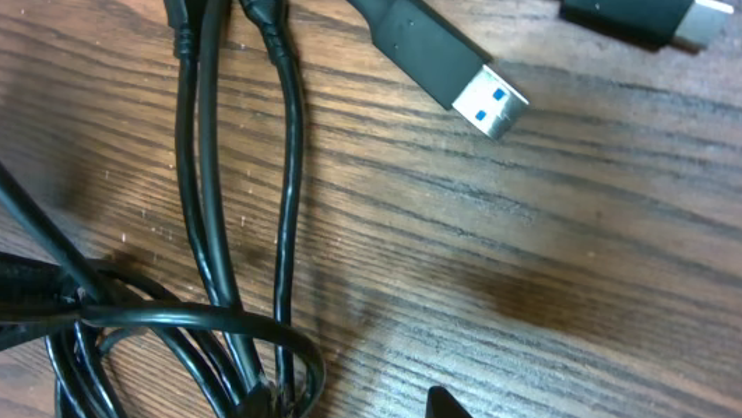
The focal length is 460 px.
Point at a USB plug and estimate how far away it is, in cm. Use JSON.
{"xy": [415, 38], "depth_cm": 10.7}
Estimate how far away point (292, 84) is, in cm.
12.1
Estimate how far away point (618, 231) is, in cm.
10.2
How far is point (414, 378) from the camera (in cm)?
12.9
